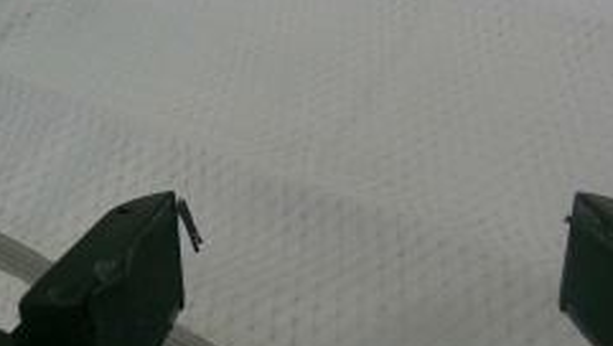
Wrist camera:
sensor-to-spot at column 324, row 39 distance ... 273 mm
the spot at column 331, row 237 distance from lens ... 200 mm
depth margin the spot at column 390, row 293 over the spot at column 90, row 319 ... 119 mm
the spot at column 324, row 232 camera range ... 201 mm
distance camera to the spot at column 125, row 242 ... 81 mm
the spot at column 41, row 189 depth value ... 218 mm
